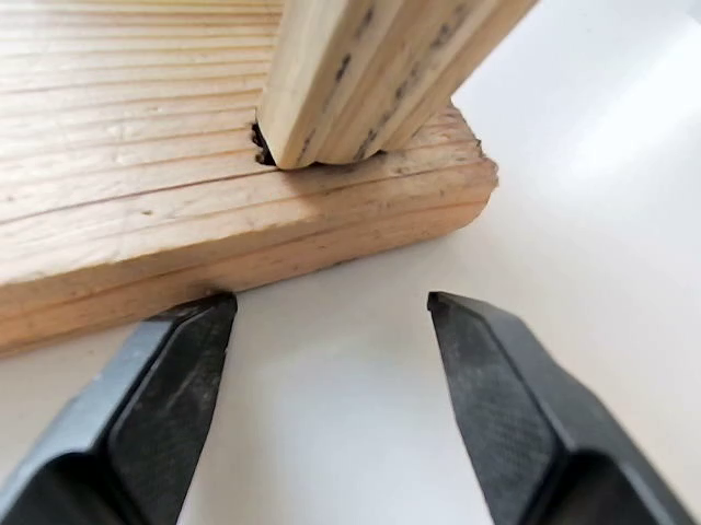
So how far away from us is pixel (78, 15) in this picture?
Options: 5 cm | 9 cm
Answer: 9 cm
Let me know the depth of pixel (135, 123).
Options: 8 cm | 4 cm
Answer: 8 cm
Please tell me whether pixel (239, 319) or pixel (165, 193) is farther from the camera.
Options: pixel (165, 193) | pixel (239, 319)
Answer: pixel (239, 319)
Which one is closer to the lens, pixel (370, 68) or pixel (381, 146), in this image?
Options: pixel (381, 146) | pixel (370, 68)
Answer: pixel (370, 68)
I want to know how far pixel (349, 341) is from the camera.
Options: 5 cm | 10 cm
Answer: 10 cm
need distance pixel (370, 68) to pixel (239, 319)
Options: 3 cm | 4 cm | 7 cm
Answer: 7 cm
